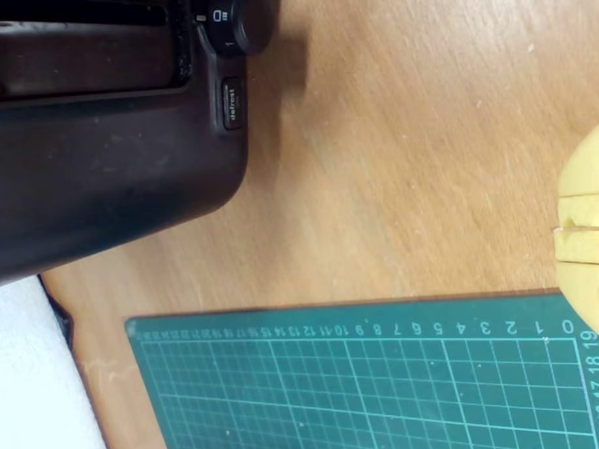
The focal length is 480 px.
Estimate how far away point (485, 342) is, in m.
0.28
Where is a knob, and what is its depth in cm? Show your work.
Position in the image: (241, 21)
Edge pixels: (206, 24), (275, 24)
Apparent size = 275 - 206 = 69 px
True size ~ 3.8 cm
Depth = focal length * true size / apparent size = 480 * 3.8 / 69 = 26.4 cm
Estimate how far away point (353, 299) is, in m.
0.33
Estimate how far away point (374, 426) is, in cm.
34.4
